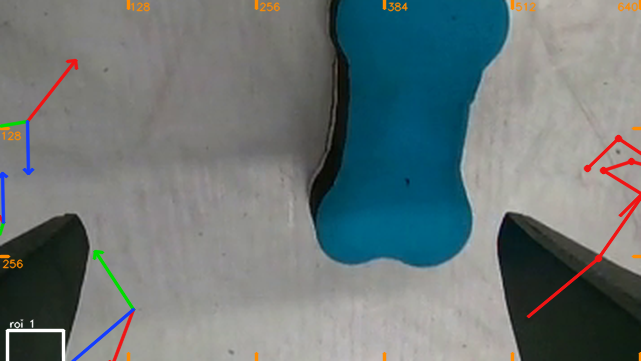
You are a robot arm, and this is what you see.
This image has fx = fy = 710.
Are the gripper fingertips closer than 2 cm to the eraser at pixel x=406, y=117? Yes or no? No.
